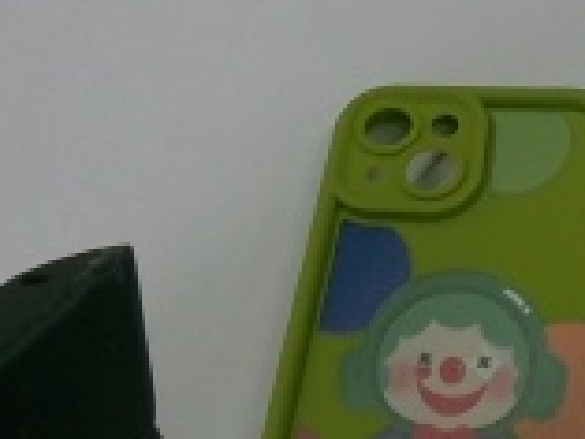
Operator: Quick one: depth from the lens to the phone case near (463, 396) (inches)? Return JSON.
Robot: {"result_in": 6.7}
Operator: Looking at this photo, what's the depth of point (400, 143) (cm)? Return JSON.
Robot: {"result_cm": 20.9}
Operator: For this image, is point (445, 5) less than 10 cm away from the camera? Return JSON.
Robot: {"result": false}
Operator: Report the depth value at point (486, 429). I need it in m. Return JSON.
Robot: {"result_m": 0.166}
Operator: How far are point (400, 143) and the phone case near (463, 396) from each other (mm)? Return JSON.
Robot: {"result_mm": 70}
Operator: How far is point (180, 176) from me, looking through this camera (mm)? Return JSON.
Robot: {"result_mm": 242}
